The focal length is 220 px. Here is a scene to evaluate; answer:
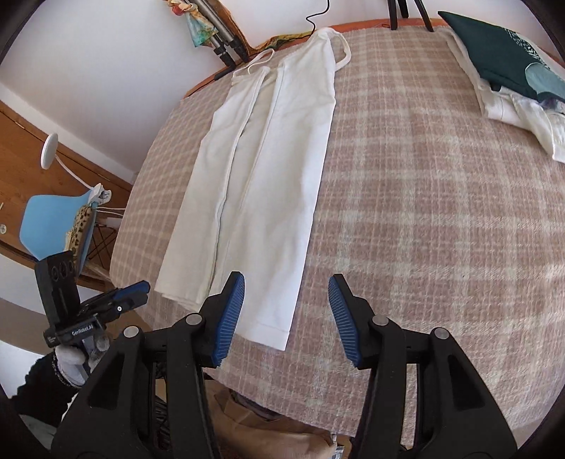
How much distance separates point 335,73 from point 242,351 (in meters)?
0.360

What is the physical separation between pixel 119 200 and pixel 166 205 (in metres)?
1.512

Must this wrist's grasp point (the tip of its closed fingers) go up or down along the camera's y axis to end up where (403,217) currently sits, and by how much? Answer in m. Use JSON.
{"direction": "up", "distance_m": 0.041}

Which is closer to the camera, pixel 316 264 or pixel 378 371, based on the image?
pixel 378 371

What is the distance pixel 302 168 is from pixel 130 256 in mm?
386

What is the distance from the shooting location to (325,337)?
0.486 feet

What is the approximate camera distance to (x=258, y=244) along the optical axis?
0.198m

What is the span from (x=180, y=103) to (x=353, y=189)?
63.6cm

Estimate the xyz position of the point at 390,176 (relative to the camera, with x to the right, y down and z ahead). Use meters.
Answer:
(0.091, -0.039, 0.166)

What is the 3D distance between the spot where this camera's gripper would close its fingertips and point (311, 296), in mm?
48

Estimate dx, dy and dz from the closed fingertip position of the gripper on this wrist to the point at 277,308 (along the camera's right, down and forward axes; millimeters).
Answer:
(-7, 33, 38)

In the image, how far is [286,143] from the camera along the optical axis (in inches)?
9.04

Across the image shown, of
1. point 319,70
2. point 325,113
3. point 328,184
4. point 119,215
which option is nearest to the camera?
point 328,184

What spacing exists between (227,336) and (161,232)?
0.968 ft

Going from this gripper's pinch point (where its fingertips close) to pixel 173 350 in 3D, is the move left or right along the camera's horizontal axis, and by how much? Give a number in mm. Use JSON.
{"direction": "left", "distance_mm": 38}

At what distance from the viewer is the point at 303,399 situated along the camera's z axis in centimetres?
13.5

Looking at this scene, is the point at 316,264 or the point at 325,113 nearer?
the point at 316,264

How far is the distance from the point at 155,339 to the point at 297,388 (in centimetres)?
13.3

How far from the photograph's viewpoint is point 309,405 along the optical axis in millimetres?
130

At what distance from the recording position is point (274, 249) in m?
0.186

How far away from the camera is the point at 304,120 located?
22.7cm

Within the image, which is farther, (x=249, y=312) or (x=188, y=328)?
(x=249, y=312)

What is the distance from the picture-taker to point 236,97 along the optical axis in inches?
12.58

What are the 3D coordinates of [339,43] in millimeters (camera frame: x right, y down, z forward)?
(99, -321, 281)

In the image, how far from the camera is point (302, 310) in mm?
165

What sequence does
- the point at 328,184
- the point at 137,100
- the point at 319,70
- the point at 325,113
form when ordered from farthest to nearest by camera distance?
the point at 137,100 → the point at 319,70 → the point at 325,113 → the point at 328,184

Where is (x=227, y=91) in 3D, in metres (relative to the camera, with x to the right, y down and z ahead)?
(-0.120, -0.280, 0.392)
